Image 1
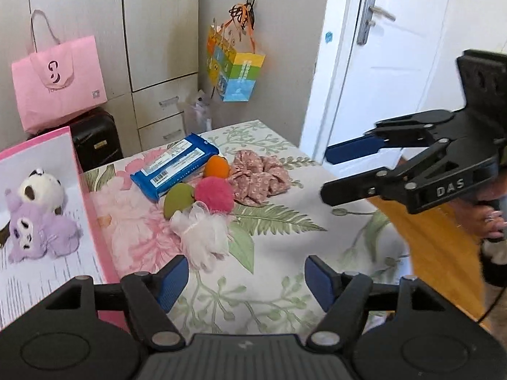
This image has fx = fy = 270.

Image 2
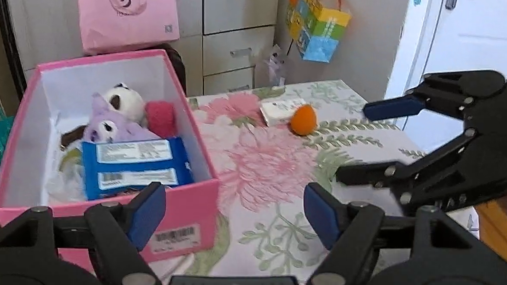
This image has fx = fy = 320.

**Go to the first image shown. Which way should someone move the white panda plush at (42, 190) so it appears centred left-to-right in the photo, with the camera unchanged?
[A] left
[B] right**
[B]

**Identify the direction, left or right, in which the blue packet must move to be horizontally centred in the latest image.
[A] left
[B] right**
[B]

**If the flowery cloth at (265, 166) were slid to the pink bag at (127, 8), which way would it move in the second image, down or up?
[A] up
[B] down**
[A]

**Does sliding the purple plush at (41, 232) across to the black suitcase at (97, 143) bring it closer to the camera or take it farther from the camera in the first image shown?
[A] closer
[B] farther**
[B]

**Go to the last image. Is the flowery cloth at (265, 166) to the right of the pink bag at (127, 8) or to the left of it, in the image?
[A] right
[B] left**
[A]

